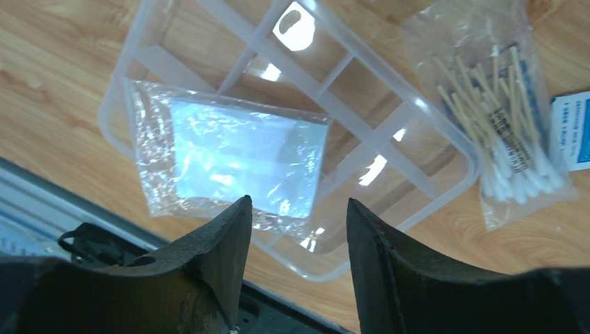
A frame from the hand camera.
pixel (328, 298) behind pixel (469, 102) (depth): 11 centimeters
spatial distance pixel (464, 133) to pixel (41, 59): 29 centimeters
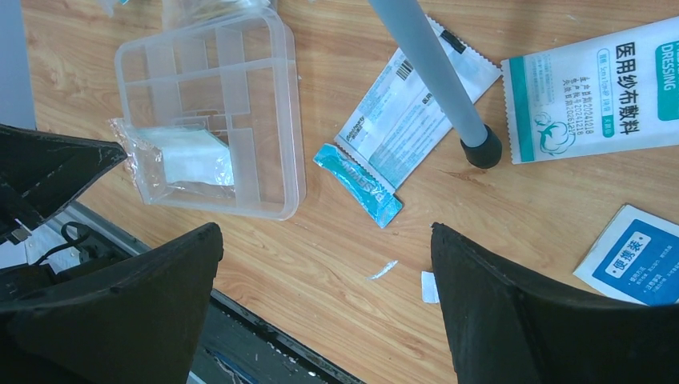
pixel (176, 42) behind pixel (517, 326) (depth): 24 centimeters
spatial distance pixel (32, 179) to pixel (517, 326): 30 centimeters
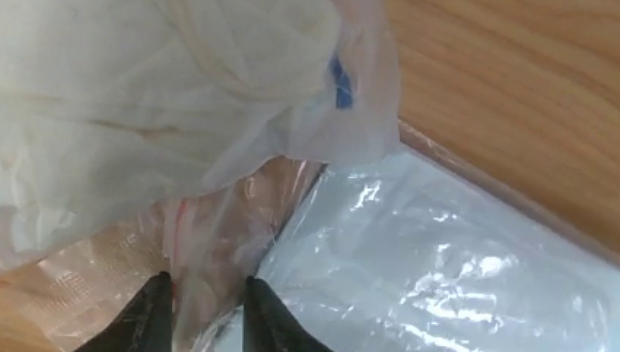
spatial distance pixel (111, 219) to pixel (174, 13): 4 centimeters
